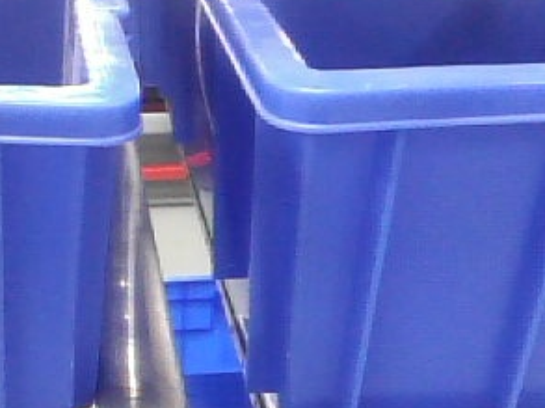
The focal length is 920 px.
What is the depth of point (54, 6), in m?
0.605
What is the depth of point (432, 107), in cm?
29.6
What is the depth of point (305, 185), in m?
0.324
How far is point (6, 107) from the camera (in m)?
0.287
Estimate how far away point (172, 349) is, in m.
0.430
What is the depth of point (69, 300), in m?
0.346
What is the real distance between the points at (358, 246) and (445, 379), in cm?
8.1
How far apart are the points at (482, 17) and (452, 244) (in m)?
0.496
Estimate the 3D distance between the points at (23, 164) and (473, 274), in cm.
17.6
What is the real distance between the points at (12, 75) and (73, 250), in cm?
32.6
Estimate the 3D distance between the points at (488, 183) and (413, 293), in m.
0.049
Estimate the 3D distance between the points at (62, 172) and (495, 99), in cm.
14.5
